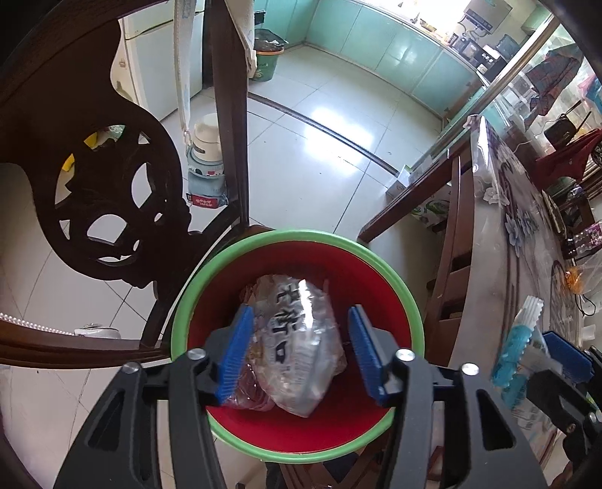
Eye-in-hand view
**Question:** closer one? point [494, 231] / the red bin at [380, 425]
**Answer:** It's the red bin at [380, 425].

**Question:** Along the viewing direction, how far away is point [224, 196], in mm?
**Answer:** Depth: 393 millimetres.

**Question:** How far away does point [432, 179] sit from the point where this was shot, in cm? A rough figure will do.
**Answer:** I'd estimate 57 centimetres.

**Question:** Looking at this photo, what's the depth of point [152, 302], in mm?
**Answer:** The camera is 735 millimetres from point [152, 302].

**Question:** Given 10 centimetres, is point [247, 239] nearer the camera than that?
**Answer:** No.

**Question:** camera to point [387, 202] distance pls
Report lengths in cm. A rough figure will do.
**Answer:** Around 114 centimetres.

